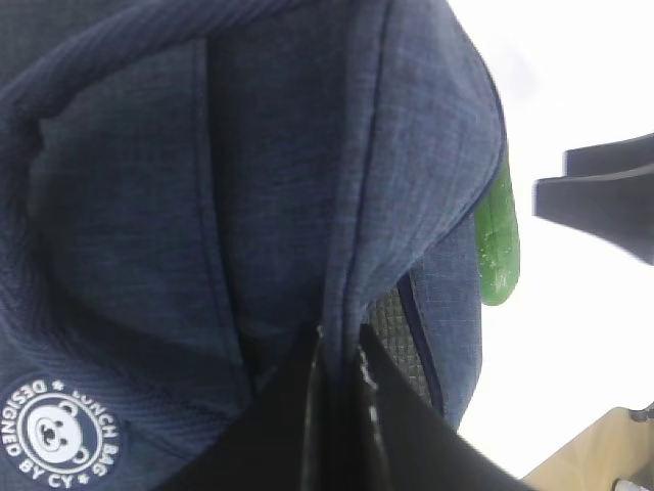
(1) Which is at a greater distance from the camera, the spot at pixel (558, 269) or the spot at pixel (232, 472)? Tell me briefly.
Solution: I'd go with the spot at pixel (558, 269).
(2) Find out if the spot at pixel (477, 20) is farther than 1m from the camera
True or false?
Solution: False
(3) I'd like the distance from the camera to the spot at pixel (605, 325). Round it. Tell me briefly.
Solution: The depth is 0.53m.
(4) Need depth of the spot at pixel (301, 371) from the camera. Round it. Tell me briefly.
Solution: About 0.09m from the camera.
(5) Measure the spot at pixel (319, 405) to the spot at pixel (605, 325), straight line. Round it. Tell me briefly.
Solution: 0.54m or so.
